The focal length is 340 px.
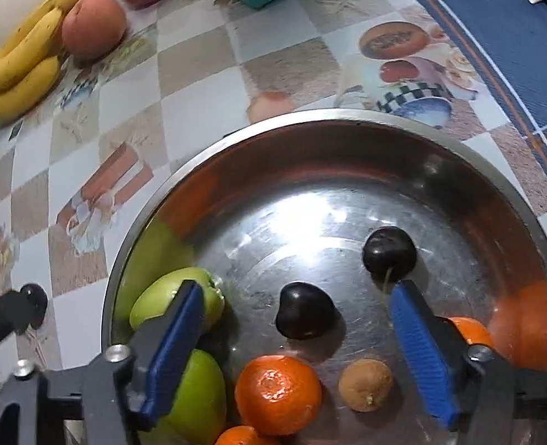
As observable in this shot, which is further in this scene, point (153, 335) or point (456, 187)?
point (456, 187)

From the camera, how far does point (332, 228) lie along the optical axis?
185 millimetres

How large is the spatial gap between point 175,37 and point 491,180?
0.921 feet

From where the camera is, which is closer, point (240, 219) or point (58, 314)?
point (240, 219)

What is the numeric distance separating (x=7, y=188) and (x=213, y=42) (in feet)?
0.87

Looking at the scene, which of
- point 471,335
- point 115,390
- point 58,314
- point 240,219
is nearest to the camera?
point 115,390

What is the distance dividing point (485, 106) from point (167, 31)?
28.1 cm

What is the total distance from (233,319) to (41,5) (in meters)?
0.41

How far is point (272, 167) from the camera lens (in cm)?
18.9

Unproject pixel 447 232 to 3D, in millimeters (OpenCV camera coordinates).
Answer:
(91, 6, 164)

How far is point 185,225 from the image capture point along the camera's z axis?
0.19m

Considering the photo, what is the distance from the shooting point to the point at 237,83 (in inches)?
9.09

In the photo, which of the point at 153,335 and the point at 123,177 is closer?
the point at 153,335

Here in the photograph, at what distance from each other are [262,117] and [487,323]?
18.2 cm

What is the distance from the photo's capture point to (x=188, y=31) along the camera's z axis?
269mm

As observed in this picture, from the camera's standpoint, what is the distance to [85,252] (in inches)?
8.99

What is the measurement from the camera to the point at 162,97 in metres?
0.25

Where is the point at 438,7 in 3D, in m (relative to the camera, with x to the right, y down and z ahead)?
(0.131, -0.171, 0.210)

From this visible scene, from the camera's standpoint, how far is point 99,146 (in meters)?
0.26

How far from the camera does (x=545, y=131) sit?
162 mm

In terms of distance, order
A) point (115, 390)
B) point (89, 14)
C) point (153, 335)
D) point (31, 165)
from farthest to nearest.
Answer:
point (31, 165)
point (89, 14)
point (153, 335)
point (115, 390)

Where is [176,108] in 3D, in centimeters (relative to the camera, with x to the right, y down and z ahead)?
(-7.4, -8.4, 23.9)

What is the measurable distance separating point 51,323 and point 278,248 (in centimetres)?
19.4
